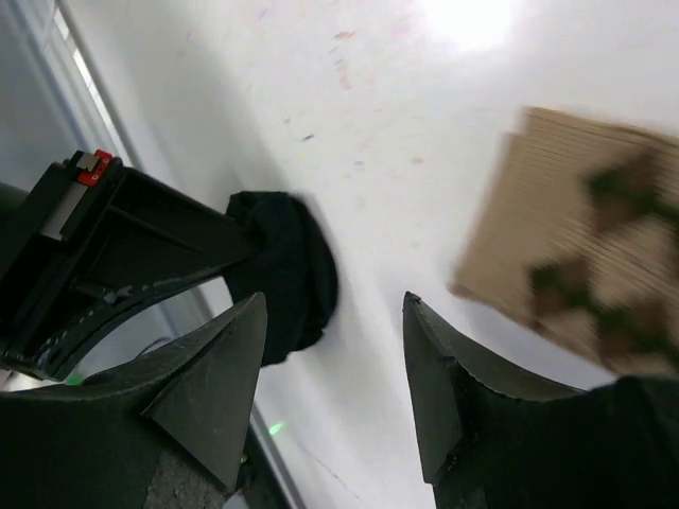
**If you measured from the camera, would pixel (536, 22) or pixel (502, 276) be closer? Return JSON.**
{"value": "pixel (536, 22)"}

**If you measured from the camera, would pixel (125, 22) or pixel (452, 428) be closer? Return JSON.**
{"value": "pixel (452, 428)"}

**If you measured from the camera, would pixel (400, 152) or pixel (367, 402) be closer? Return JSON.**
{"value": "pixel (400, 152)"}

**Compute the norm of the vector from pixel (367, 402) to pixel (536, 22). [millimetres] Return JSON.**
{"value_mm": 218}

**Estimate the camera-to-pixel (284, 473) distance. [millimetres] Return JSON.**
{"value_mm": 379}

